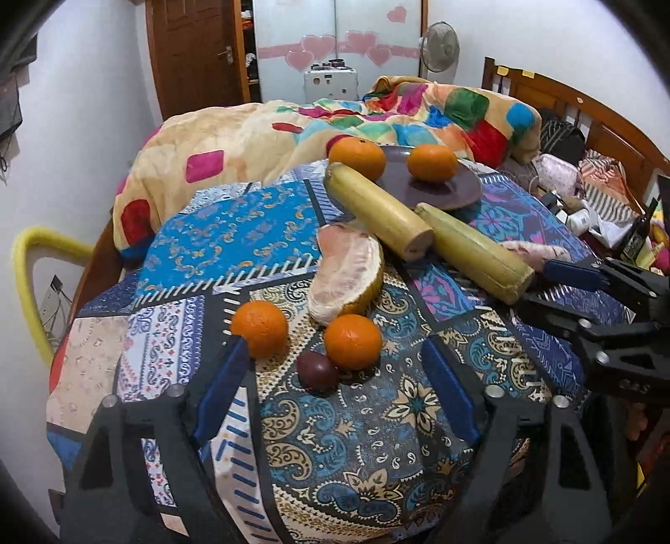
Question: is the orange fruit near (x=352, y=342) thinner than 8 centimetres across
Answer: yes

